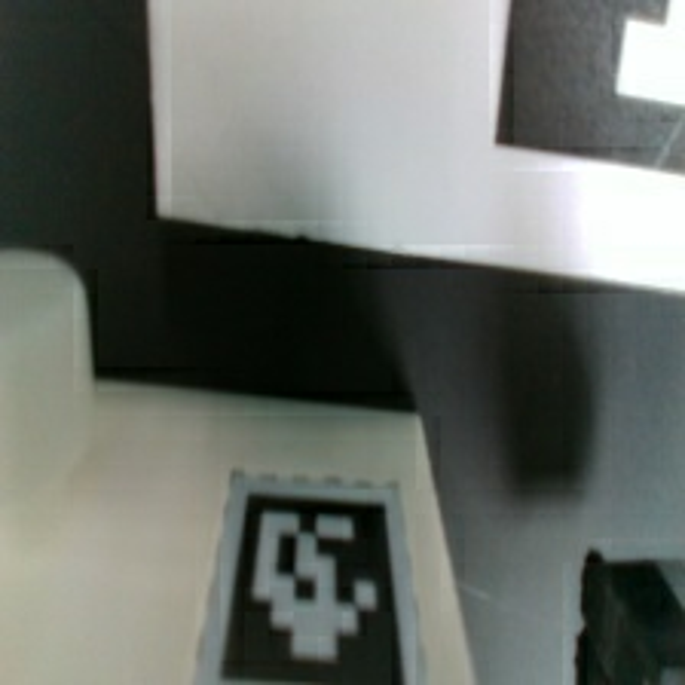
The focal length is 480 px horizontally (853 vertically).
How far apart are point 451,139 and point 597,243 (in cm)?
2.8

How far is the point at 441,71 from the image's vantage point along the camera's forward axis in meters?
0.08

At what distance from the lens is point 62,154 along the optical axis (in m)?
0.08

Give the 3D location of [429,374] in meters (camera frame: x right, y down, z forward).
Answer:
(0.015, 0.004, 0.088)

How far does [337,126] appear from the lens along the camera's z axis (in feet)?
0.25

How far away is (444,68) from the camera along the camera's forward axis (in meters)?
0.08

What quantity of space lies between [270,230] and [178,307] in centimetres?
1.8

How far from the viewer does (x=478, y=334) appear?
0.09 meters

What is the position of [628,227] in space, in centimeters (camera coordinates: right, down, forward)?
(4.8, -1.0, 8.2)

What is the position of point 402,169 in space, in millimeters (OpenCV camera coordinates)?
(9, -15, 79)

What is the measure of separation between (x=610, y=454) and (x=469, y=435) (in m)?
0.03

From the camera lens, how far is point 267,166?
0.08 metres

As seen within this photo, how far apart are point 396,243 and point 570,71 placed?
3.1 centimetres

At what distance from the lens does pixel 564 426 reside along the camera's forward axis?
0.299ft

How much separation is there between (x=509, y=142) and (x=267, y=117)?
0.04m

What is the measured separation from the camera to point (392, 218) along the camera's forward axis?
0.08m

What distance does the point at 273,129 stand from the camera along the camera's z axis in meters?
0.08

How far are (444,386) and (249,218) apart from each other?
3.9 centimetres
